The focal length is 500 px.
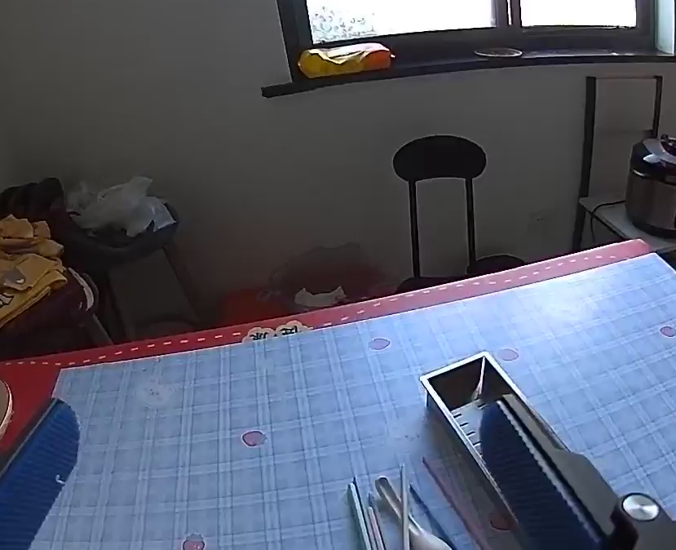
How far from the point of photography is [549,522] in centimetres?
7.7

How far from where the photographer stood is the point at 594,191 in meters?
1.647

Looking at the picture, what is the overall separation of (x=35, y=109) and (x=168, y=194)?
460 millimetres

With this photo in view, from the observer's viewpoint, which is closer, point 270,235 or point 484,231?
point 270,235

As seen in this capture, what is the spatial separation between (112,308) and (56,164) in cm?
46.1

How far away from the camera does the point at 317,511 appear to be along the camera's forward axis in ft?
1.630

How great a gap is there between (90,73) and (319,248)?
2.765 feet

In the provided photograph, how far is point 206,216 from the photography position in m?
1.411

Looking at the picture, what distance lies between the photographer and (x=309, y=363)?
0.691 meters

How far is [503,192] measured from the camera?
5.190 ft

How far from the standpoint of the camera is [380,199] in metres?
1.495

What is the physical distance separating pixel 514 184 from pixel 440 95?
41.0cm

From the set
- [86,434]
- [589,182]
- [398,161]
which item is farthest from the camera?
[589,182]

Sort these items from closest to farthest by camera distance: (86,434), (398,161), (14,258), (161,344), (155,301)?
(86,434)
(161,344)
(14,258)
(398,161)
(155,301)

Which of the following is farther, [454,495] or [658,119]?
[658,119]

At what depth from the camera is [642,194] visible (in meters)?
1.358

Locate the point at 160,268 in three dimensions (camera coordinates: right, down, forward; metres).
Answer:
(-0.519, -0.020, 1.414)

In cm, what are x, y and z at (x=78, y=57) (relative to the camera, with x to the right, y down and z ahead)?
(-66.9, -57.6, 110.9)

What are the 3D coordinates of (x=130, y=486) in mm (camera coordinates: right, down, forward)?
(-243, 257, 529)

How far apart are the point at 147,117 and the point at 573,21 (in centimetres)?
144.5

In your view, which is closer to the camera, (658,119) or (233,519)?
(233,519)

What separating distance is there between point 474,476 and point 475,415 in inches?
3.52

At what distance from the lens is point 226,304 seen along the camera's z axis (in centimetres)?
149.1
